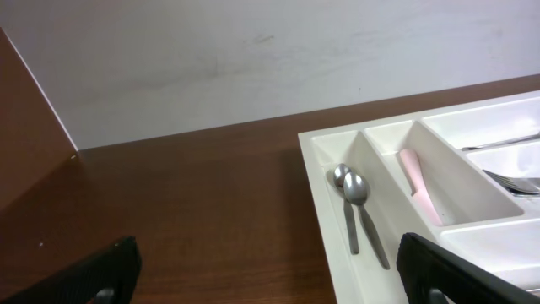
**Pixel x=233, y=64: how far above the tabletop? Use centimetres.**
13.2

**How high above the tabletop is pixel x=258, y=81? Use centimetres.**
8.7

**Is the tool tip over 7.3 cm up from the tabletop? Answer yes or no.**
yes

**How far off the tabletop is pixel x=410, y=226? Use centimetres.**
3.0

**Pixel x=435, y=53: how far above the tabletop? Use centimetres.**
8.0

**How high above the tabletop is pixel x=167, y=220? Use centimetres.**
0.0

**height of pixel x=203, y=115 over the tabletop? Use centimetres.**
3.3

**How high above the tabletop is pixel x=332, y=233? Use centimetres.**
5.3

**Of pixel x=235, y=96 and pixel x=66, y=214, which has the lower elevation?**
pixel x=66, y=214

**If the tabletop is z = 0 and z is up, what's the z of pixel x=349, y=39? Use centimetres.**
13.9

